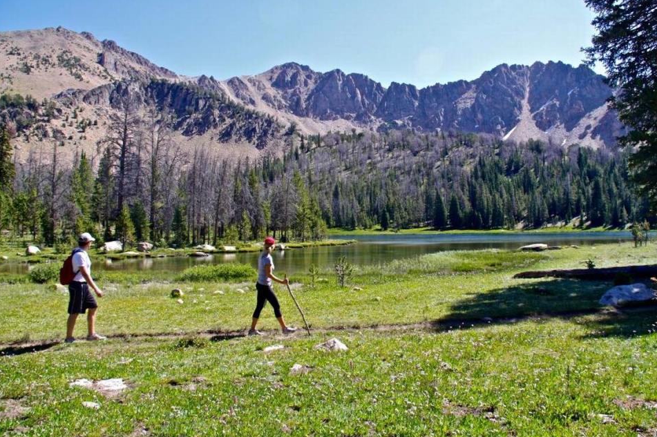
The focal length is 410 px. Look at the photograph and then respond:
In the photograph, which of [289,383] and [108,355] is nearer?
[289,383]

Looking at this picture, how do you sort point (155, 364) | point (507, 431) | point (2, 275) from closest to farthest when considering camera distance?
point (507, 431)
point (155, 364)
point (2, 275)

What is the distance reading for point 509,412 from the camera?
744 cm

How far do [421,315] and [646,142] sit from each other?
17.7 meters

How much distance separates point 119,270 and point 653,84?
53597 millimetres

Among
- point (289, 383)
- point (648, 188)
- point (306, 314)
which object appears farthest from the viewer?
point (648, 188)

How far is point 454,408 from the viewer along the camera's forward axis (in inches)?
308

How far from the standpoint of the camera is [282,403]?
26.5 ft

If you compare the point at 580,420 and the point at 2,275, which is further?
the point at 2,275

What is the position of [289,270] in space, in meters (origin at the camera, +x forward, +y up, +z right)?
(50.23, -6.37, -4.84)

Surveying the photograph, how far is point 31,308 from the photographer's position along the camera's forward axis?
22246mm

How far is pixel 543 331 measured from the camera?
14.8 metres

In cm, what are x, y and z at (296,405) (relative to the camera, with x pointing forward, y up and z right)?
(803, -368, -64)

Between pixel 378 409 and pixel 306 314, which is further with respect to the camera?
pixel 306 314

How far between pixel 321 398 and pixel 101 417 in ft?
13.3

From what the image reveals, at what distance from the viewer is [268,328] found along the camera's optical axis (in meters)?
17.1

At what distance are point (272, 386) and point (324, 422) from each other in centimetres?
228

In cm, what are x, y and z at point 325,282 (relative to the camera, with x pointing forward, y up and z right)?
(3566, -555, -30)

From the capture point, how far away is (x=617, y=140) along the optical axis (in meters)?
26.7

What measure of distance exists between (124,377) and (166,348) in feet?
12.0

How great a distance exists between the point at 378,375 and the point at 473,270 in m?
36.6

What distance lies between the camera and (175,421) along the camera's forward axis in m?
7.28

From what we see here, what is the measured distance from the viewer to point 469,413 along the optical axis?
7517mm
